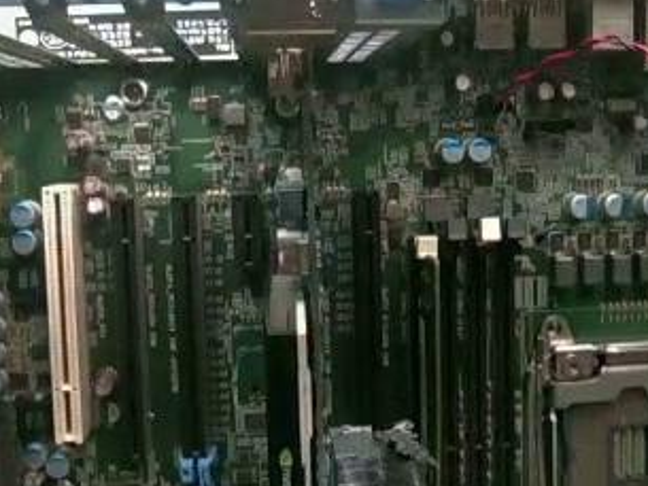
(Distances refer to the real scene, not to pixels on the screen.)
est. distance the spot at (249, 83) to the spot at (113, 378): 111 mm.
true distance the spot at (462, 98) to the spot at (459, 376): 98 mm.
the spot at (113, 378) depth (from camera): 290 mm.
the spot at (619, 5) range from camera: 260 mm.
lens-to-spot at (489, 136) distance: 290 mm.
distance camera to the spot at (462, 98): 288 mm.
